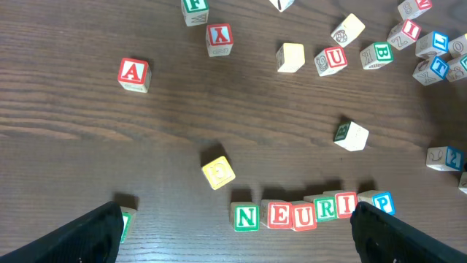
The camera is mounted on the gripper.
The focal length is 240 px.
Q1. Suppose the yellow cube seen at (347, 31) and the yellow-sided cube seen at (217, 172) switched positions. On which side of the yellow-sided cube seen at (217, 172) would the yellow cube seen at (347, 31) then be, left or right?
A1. Left

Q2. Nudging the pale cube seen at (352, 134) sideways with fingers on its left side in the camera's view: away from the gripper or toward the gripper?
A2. Away from the gripper

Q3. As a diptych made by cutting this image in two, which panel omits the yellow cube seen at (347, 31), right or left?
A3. Left

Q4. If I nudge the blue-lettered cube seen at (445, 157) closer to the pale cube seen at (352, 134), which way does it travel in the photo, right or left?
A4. Left

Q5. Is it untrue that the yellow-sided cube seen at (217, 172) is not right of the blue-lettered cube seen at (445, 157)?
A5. No

